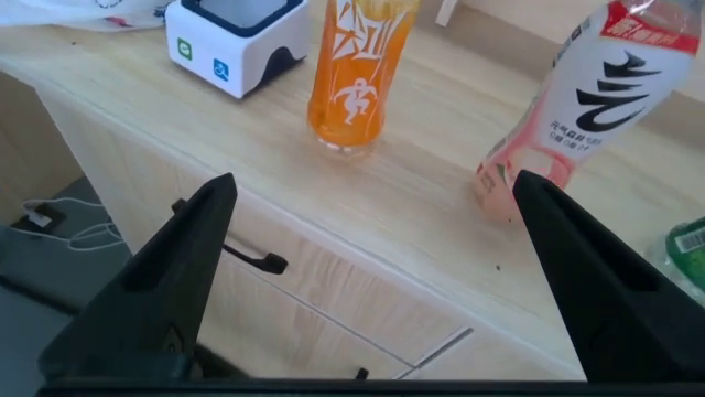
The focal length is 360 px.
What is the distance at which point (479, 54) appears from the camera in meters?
0.490

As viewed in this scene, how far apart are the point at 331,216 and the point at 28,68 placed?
0.316 metres

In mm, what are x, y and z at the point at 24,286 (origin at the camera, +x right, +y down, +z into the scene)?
(-1054, 281, 1173)

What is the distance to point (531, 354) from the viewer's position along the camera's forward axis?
264mm

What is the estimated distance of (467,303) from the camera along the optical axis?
27.4cm

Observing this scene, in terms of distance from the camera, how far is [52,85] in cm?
32.8

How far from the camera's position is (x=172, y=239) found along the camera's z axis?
89 millimetres

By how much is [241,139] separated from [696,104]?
2.002 feet

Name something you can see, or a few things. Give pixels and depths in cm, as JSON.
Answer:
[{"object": "orange bottle", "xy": [358, 66], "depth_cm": 26.0}, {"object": "pink bottle", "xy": [573, 110], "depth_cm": 22.8}]

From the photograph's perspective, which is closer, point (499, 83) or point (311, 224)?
point (311, 224)

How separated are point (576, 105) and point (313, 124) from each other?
197 millimetres

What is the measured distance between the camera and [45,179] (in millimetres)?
1237

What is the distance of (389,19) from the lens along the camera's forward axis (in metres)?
0.229

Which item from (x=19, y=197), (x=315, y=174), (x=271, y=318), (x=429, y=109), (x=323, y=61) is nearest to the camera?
(x=323, y=61)

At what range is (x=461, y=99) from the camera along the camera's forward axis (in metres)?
0.423

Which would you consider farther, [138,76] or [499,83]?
[499,83]

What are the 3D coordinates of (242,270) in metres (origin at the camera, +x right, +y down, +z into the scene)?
(-0.121, 0.081, 0.412)

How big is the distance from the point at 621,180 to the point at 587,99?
0.228 meters
